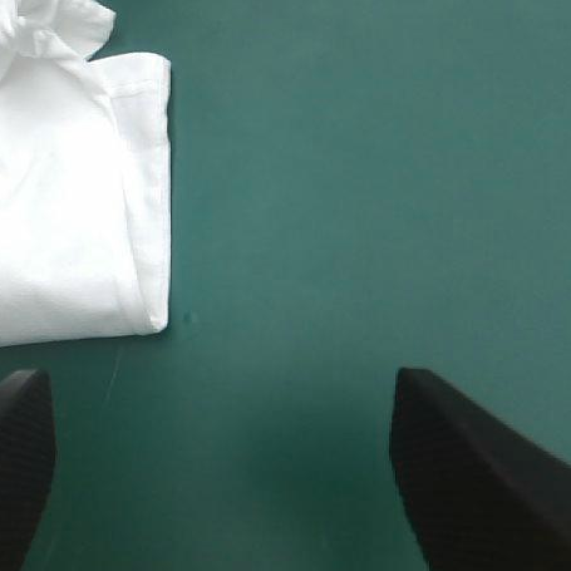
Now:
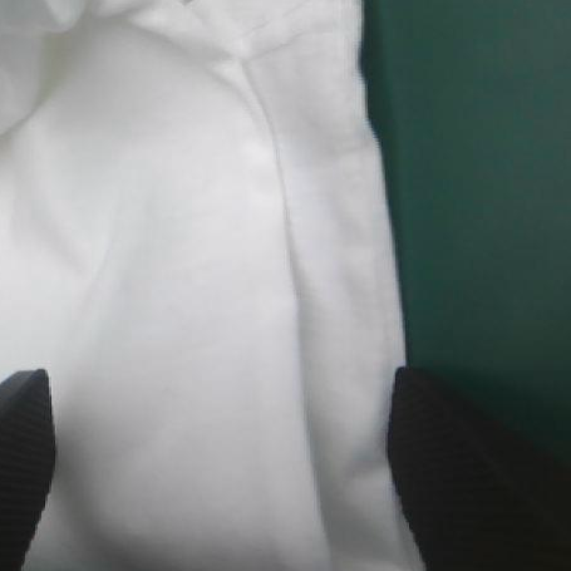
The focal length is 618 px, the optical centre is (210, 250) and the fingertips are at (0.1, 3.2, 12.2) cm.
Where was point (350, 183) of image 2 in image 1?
[154, 159]
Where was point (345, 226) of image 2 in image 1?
[150, 178]
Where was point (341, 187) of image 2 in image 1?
[150, 161]
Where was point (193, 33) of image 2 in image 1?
[90, 78]
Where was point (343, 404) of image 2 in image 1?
[141, 253]
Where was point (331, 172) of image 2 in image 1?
[147, 154]
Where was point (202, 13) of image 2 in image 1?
[94, 70]
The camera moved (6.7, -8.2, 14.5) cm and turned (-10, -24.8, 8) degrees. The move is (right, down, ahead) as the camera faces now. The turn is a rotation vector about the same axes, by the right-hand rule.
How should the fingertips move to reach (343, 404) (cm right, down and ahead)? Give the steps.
Same point in image 1: (141, 253)
Lens distortion: small
Without the rotation = (141, 253) rotated by (10, 24.8, -8) degrees = (410, 131)
Disparity in y = 131 - 404 = -273 px
Pixels from centre = 131 - 250 = -119 px
Depth = (focal length * move down - pixels from centre * move ahead) / disparity = (618 * (-8.2) - (-119) * 14.5) / (-273) = (-5067.6 - (-1725.5)) / (-273) = -3342.1 / (-273) = 12.2 cm
Right of the camera = (x - centre x) * depth / focal length = (343 - 210) * 12.2 / 618 = 2.6 cm
Down from the camera = (y - centre y) * depth / focal length = (404 - 250) * 12.2 / 618 = 3.0 cm
From the fingertips = (right, down, depth) - fingertips = (2.6, 3.0, 12.2) - (0.1, 3.2, 12.2) = (2.5, -0.2, 0.0) cm
Between the fingers? maybe
